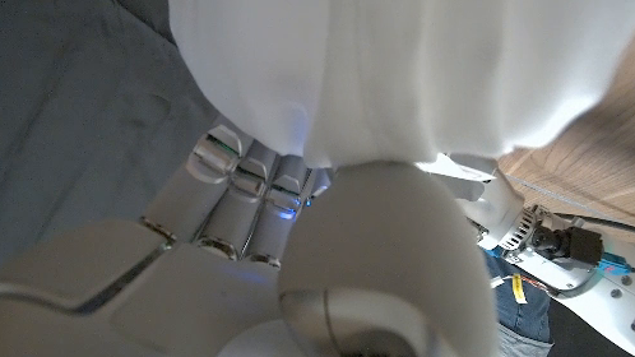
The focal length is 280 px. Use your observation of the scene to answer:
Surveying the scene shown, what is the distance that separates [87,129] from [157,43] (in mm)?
192

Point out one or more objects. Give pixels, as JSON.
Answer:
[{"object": "napkin", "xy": [422, 45]}]

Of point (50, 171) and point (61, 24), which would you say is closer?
point (61, 24)

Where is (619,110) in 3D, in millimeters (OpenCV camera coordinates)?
(250, -52, 242)

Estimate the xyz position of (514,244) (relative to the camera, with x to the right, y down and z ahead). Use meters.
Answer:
(0.205, 0.064, 0.296)

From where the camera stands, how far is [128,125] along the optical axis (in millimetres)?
552

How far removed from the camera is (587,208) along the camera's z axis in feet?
1.61

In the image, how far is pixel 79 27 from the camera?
0.43 m

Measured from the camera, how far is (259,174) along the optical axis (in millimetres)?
113

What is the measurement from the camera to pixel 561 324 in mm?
1503

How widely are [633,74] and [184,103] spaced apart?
64.5 centimetres

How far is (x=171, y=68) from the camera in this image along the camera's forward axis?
550 millimetres

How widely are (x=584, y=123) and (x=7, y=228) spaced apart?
83.0cm

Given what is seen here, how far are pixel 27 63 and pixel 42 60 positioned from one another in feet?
0.06

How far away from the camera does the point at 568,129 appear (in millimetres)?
303

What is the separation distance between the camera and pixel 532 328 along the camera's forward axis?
1.06 m

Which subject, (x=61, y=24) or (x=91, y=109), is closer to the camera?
(x=61, y=24)
